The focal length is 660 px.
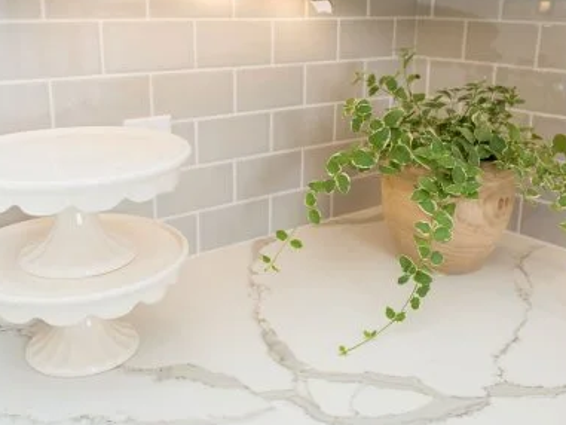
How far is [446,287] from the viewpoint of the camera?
3.35ft

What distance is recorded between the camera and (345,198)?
1.33 metres

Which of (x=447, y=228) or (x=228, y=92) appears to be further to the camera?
(x=228, y=92)

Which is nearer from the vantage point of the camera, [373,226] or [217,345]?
[217,345]

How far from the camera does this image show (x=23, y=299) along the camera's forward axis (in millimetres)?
679

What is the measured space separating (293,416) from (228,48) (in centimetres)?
60

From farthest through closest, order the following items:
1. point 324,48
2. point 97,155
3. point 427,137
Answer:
point 324,48, point 427,137, point 97,155

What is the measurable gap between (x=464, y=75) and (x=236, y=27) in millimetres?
480

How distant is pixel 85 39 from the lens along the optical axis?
2.98 ft

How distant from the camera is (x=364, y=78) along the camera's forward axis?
1212 millimetres

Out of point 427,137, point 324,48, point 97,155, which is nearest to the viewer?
point 97,155

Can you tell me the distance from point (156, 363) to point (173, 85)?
0.43m

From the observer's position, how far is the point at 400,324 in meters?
0.91

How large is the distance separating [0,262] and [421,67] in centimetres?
91

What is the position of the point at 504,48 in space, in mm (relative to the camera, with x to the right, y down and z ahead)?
(404, -300, 1196)

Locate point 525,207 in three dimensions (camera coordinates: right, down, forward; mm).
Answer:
(449, -10, 1233)

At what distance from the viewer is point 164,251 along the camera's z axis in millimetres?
798

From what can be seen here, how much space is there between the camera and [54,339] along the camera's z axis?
0.80m

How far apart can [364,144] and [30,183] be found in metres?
0.55

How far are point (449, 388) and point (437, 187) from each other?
10.7 inches

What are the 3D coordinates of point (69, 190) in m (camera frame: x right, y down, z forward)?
(-0.21, -0.02, 0.65)

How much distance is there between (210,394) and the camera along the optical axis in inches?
29.2
